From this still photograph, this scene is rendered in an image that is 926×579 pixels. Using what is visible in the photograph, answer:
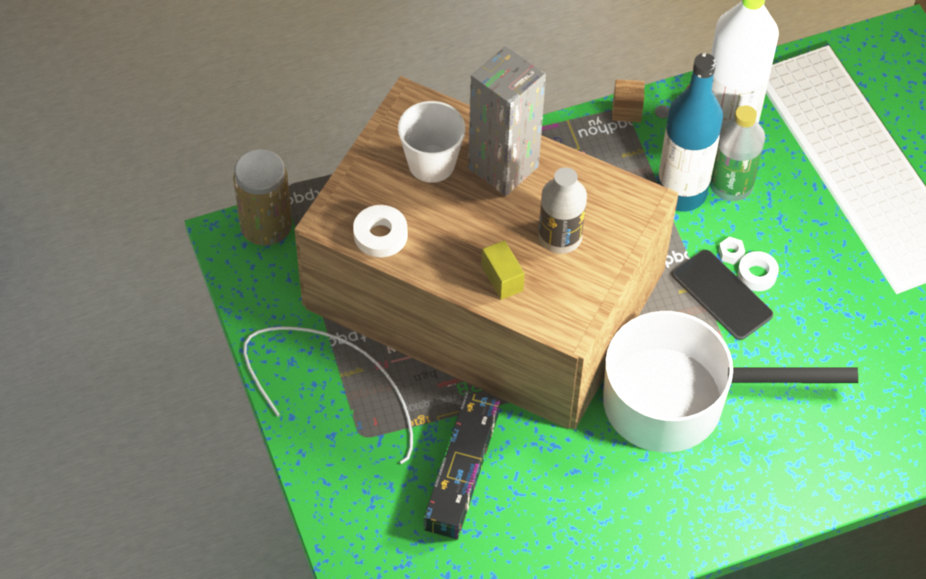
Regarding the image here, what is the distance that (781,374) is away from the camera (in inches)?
105.46

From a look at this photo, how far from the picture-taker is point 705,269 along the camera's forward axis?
9.462 feet

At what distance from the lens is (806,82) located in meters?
3.061

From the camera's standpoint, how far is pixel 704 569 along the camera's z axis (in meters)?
2.640

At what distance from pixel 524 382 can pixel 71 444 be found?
3.673 ft

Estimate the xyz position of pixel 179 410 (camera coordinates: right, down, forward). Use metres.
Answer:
(-0.501, 0.214, 3.547)

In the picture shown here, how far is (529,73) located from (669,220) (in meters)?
0.324

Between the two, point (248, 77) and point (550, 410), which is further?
point (248, 77)

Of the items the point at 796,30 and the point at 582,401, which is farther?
the point at 796,30

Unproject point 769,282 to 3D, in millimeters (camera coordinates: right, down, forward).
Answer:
(438, -10, 2863)

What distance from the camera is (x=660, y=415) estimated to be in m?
2.759

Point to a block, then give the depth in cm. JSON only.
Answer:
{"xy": [628, 100], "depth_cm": 299.3}

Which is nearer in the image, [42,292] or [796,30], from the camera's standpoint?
[42,292]

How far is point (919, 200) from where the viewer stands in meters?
2.948

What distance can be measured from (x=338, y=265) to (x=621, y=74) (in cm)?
140.8

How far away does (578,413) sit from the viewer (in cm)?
272.1

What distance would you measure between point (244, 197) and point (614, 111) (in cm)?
58.9

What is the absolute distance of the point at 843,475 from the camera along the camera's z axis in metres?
2.717

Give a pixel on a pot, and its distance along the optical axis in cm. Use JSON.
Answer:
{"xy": [682, 380], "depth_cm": 278.9}
